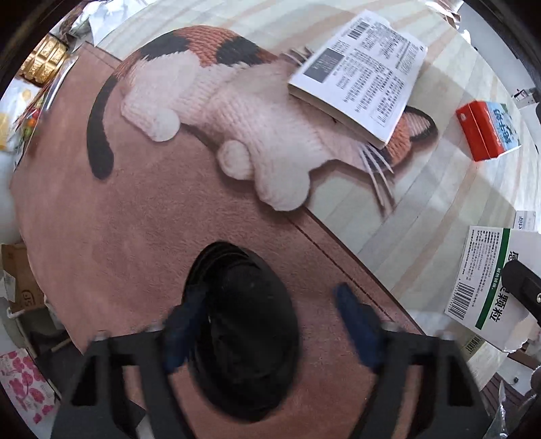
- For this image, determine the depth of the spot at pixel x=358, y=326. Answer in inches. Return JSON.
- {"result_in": 3.1}
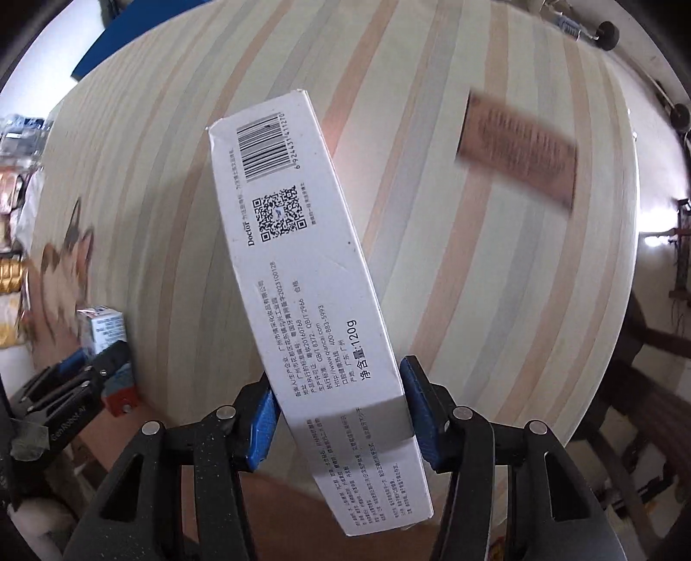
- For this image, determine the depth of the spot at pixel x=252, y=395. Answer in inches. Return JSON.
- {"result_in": 3.4}
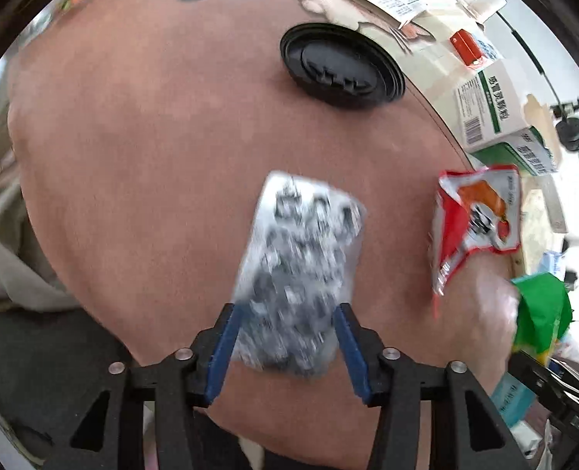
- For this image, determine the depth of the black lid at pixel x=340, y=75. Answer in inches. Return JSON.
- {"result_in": 6.1}
